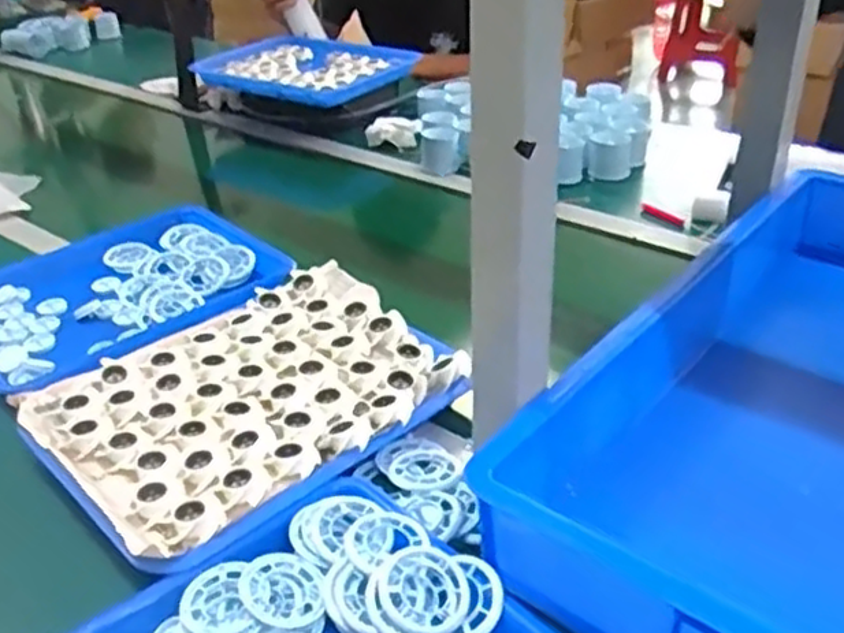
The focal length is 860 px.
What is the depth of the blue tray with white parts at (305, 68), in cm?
144.1
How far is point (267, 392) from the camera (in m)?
0.72
